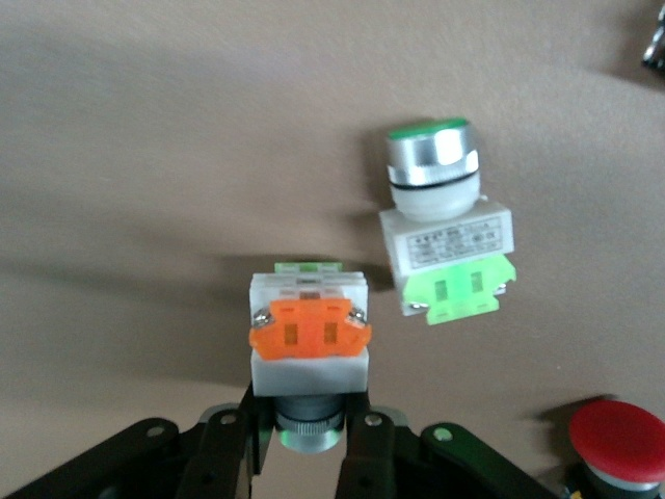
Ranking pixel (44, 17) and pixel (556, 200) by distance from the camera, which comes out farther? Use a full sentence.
Out of pixel (44, 17) and pixel (556, 200), the one further from the camera is pixel (556, 200).
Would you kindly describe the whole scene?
A black gripper reaches in from the bottom of the photo, with a white switch body with an orange piece between its jaws. Another switch with a metallic collar and a bright green piece lies nearby on a plain brownish surface. A red rounded cap sits at the lower right, and part of a dark, shiny object shows at the upper right corner.
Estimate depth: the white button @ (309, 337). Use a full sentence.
Judging by eye, the white button @ (309, 337) is 122 mm from the camera.
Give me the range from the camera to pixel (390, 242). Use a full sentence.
In this image, the depth of pixel (390, 242) is roughly 132 mm.
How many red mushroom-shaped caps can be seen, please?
One
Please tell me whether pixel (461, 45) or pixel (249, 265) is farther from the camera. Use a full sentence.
From the camera's viewpoint, the farther of pixel (461, 45) and pixel (249, 265) is pixel (249, 265).
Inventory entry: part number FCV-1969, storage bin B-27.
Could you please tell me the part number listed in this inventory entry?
FCV-1969
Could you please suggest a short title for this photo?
Gripper Handling Push-Button Switches
